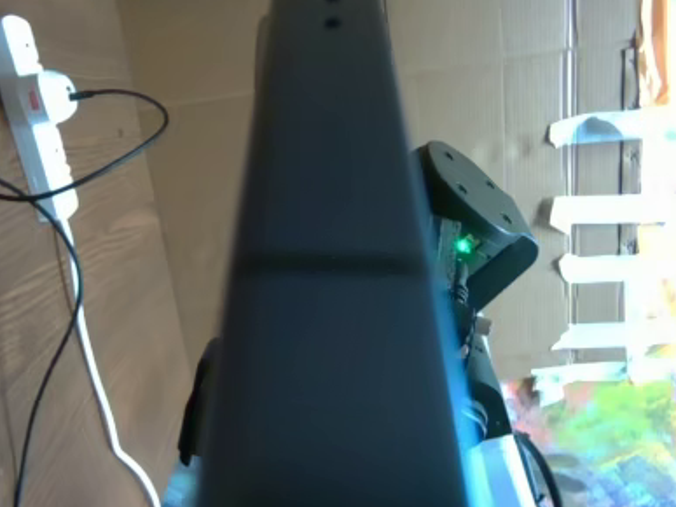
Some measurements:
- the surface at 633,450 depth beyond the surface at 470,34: 21.0 centimeters
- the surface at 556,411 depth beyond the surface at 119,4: 22.0 centimeters
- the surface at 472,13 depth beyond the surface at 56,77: 42.5 centimeters
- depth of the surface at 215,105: 98.6 centimeters
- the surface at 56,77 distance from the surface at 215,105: 45.0 centimeters
